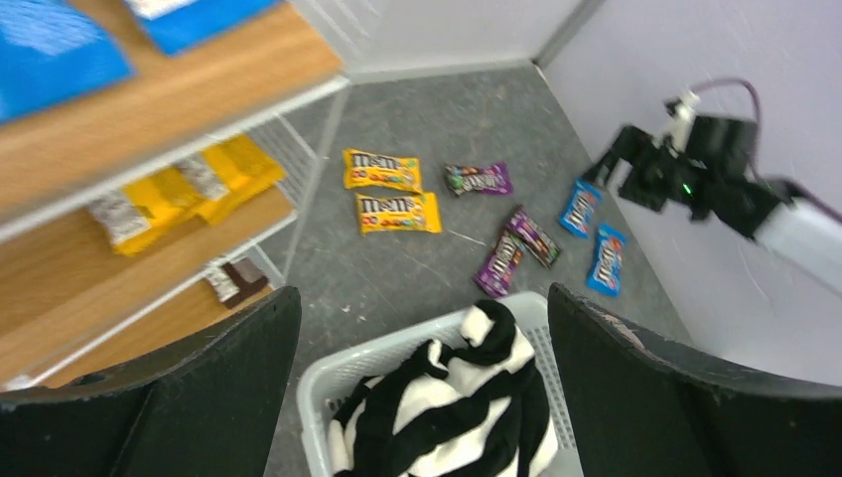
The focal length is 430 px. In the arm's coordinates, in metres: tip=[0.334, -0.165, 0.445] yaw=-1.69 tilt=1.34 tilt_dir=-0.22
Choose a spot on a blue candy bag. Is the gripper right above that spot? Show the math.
Blue candy bag: at (63, 60)
Going straight down, the gripper lands at: (306, 389)
Error right in the picture ≈ -0.124 m
Error up in the picture ≈ 0.069 m
Picture right, in the arm's axes = (cos(yaw), sin(yaw)) = (cos(-1.69), sin(-1.69)) = (-0.119, -0.993)
Picture up, in the arm's axes = (-sin(yaw), cos(yaw)) = (0.993, -0.119)
Move = error right × picture right + error up × picture up = -0.124 × (-0.119, -0.993) + 0.069 × (0.993, -0.119) = (0.083, 0.115) m
Goal = tip + move = (0.334, -0.165) + (0.083, 0.115) = (0.417, -0.050) m
Distance to move = √(0.083² + 0.115²) = 0.142 m
Lined up (within 0.02 m)? 0.142 ≥ 0.02, so no
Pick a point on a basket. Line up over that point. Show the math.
Basket: at (372, 358)
Going straight down, the gripper lands at: (306, 389)
Error right in the picture ≈ 0.072 m
Error up in the picture ≈ 0.038 m
Picture right, in the arm's axes = (cos(yaw), sin(yaw)) = (cos(-1.69), sin(-1.69)) = (-0.119, -0.993)
Picture up, in the arm's axes = (-sin(yaw), cos(yaw)) = (0.993, -0.119)
Move = error right × picture right + error up × picture up = 0.072 × (-0.119, -0.993) + 0.038 × (0.993, -0.119) = (0.029, -0.076) m
Goal = tip + move = (0.334, -0.165) + (0.029, -0.076) = (0.363, -0.241) m
Distance to move = √(0.029² + (-0.076)²) = 0.081 m
Lined up to begin with (within 0.02 m)? 0.081 ≥ 0.02, so no
